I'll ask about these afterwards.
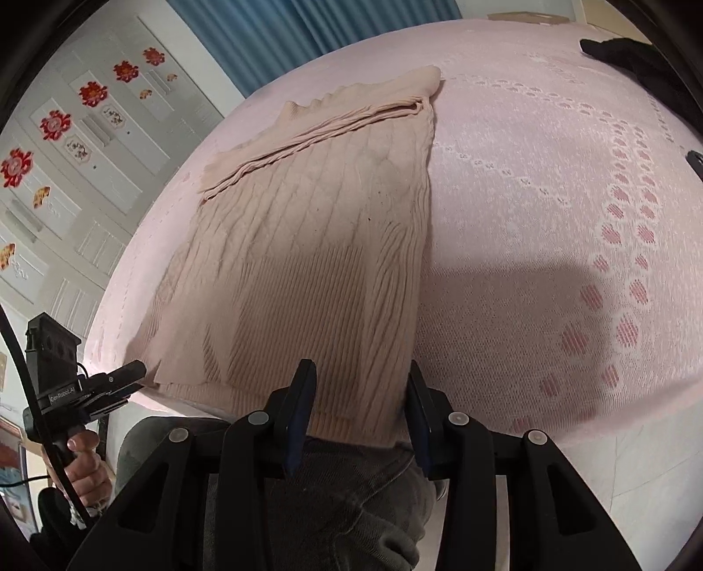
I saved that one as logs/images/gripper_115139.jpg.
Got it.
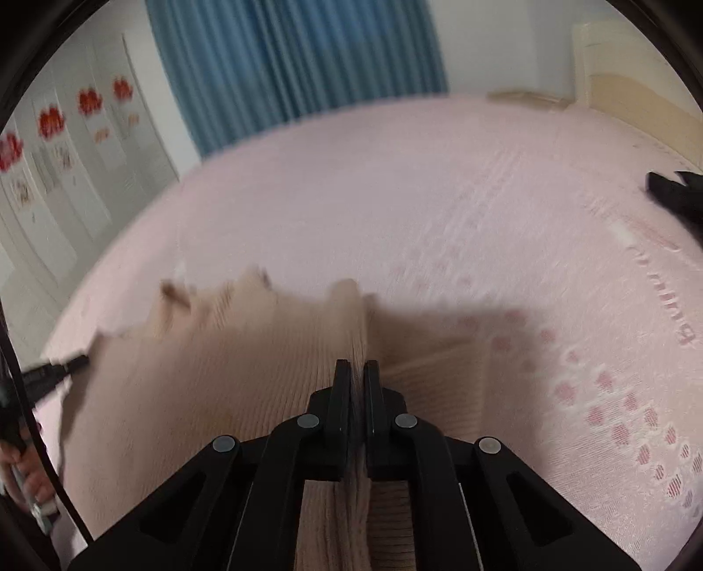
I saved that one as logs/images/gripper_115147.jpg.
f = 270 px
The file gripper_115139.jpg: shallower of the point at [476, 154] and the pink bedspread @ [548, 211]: The pink bedspread @ [548, 211]
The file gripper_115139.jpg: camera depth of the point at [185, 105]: 1536 millimeters
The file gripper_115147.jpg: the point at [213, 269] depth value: 282 millimeters
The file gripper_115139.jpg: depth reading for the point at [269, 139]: 350 millimeters
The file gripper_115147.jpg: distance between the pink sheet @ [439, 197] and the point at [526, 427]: 247 millimeters
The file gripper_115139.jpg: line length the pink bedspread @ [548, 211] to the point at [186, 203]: 599 millimeters
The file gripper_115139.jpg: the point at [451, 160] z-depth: 191 millimeters
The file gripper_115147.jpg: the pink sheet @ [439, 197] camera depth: 278 millimeters
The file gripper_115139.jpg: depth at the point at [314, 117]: 321 millimeters
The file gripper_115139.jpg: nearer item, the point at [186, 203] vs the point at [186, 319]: The point at [186, 319]
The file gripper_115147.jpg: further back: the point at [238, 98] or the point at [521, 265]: The point at [238, 98]
